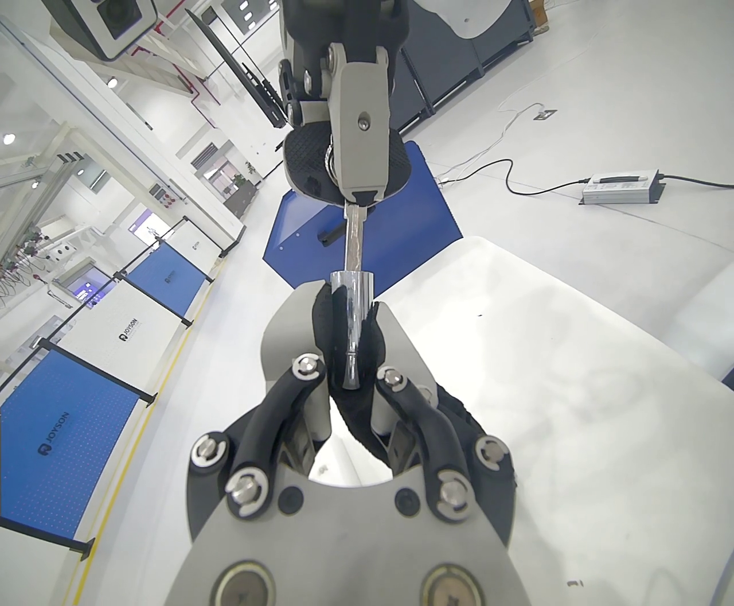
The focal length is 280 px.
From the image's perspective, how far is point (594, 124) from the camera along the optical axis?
1513 millimetres

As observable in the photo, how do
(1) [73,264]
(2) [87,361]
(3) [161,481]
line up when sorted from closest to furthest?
(3) [161,481] → (2) [87,361] → (1) [73,264]

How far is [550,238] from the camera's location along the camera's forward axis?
1211 millimetres

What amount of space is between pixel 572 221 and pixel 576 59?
7.591ft

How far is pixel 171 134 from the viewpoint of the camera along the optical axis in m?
5.735

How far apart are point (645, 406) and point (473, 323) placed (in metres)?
0.220

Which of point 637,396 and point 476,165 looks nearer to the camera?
point 637,396

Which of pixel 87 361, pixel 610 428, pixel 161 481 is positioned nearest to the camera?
pixel 610 428

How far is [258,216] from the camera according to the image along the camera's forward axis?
656.6 centimetres

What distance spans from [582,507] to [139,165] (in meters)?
6.785

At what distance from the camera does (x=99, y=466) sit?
7.413ft

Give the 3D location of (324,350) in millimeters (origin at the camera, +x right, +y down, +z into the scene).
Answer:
(-10, 16, 102)

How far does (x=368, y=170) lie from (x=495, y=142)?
263.2cm

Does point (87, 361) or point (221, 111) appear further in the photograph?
point (221, 111)

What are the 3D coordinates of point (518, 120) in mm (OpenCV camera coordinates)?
(1346, -1516, 2118)

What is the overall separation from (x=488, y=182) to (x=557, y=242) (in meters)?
0.843

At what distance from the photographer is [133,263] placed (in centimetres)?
403.8

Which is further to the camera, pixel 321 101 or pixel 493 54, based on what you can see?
pixel 493 54

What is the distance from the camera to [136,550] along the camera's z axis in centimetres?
149.9

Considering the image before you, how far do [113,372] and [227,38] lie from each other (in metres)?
5.858

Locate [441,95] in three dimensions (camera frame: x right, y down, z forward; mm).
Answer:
(1197, -2809, 3502)

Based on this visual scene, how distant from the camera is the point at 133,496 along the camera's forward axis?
1.933 m

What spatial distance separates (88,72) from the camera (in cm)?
370.7
